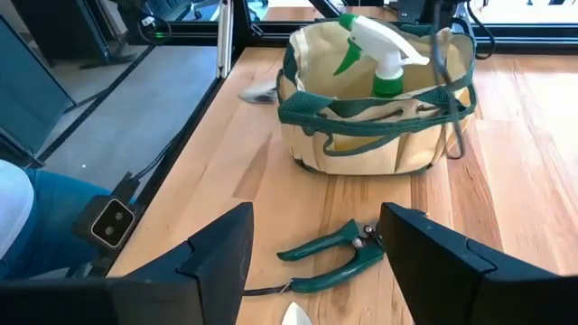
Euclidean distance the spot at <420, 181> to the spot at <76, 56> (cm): 297.7
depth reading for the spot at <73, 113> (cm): 194.4
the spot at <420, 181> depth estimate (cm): 35.2
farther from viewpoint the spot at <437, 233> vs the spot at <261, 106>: spot at <261, 106>
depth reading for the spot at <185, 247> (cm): 7.0
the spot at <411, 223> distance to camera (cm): 8.5
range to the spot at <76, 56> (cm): 239.6
